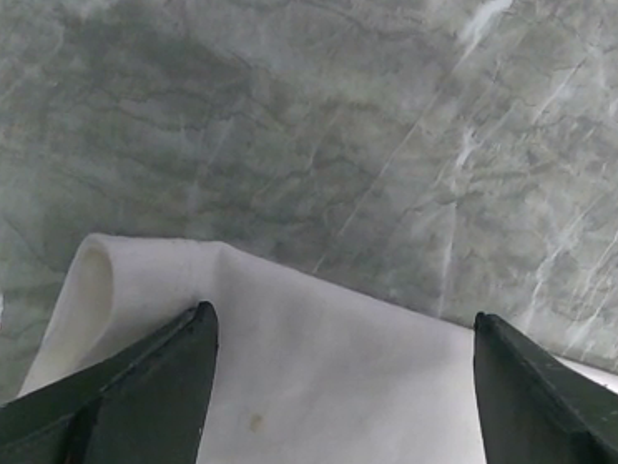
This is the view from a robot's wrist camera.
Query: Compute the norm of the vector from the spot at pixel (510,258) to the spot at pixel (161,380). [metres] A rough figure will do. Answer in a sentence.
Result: Measured point to point, the spot at pixel (510,258) and the spot at pixel (161,380) are 0.11 metres apart.
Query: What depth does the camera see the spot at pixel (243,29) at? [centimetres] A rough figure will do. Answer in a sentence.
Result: Relative to the camera, the spot at pixel (243,29) sits at a depth of 14 centimetres.
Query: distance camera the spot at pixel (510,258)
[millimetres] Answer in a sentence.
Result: The estimated depth of the spot at pixel (510,258) from the camera is 181 millimetres.
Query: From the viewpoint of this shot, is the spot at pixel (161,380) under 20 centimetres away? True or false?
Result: true
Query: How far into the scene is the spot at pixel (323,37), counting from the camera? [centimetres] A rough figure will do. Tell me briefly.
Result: The depth of the spot at pixel (323,37) is 15 centimetres.
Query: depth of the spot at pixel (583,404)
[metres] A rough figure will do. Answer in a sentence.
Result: Measured from the camera, the spot at pixel (583,404) is 0.09 metres away.
